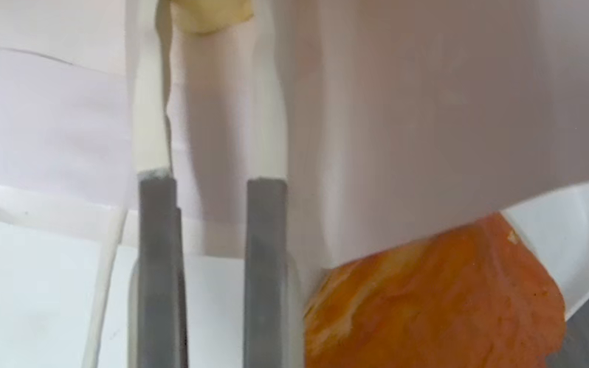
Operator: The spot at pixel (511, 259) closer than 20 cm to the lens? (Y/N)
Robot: N
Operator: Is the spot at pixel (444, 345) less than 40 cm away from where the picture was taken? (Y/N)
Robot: Y
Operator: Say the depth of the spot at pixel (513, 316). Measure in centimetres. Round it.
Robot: 21 cm
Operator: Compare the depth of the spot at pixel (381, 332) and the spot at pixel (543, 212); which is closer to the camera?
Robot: The spot at pixel (381, 332)
